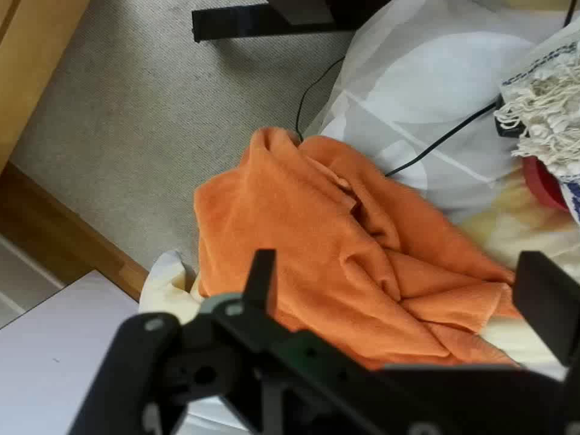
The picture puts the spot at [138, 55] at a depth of 1.26 m.
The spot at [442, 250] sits 0.53 m from the camera.
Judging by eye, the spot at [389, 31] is 0.53 m from the camera.
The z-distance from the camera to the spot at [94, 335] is 1.31 m.
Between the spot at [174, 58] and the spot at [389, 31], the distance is 0.86 m.
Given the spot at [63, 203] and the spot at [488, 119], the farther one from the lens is the spot at [63, 203].
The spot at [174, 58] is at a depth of 1.24 m.
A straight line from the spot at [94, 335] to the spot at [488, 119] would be 1.23 m long.
